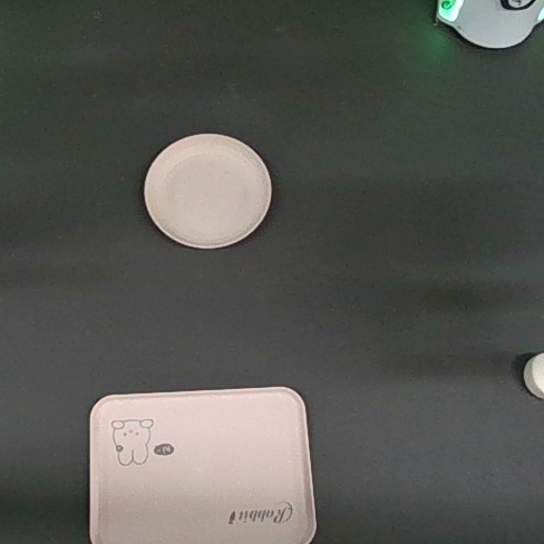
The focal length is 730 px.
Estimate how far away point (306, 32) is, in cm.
125.1
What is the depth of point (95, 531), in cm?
98.2
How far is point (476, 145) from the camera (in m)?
1.162
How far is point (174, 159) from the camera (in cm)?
116.7
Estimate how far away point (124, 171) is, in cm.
117.7
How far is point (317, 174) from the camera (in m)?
1.160
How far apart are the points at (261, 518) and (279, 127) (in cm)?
61.0
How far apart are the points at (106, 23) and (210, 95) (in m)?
0.232
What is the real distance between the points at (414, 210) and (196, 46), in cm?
45.7
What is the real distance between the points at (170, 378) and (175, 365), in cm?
2.1
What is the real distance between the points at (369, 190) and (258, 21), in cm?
36.1
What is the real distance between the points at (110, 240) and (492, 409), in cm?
60.6
